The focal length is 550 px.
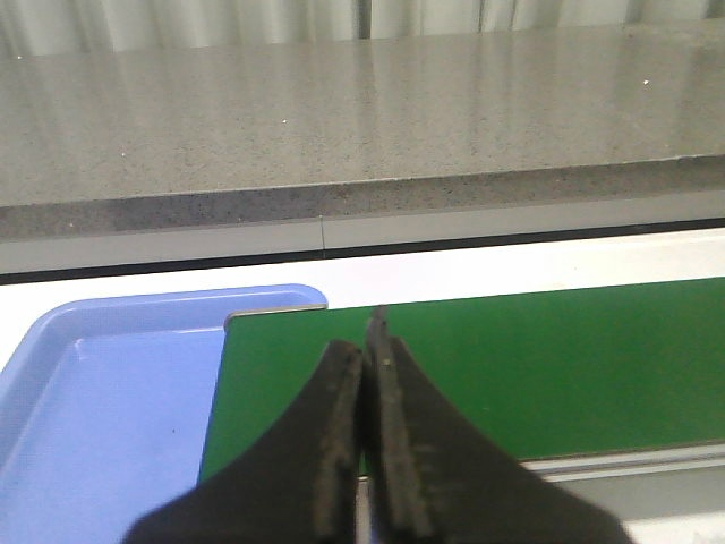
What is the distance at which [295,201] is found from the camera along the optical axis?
22.83 inches

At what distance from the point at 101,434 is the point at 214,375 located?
9.4 centimetres

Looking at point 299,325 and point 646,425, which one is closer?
point 646,425

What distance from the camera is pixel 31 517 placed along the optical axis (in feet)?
1.221

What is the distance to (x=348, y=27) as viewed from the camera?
113.6 centimetres

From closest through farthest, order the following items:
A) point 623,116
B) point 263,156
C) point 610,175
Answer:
point 610,175 < point 263,156 < point 623,116

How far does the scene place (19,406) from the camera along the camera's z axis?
1.436ft

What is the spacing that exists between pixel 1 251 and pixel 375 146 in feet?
1.371

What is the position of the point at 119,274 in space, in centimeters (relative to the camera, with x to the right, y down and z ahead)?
(-27.0, 3.1, 61.8)

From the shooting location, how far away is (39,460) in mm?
410

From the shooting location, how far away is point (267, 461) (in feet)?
0.236

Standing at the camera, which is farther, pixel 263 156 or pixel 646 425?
pixel 263 156

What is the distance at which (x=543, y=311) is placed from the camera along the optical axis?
427mm

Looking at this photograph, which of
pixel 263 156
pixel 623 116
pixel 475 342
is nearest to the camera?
pixel 475 342

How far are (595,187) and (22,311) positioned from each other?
0.605 meters

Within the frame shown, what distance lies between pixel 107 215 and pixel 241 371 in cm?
28.2

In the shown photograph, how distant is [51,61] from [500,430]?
1075 millimetres

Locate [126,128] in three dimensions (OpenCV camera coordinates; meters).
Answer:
(-0.308, -0.154, 0.727)

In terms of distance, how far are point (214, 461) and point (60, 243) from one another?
0.375 m

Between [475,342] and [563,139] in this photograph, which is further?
[563,139]

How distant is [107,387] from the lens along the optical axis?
47.0 centimetres

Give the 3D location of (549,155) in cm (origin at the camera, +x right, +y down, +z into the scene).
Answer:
(20.2, -9.8, 60.4)

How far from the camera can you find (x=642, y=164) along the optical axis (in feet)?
1.911
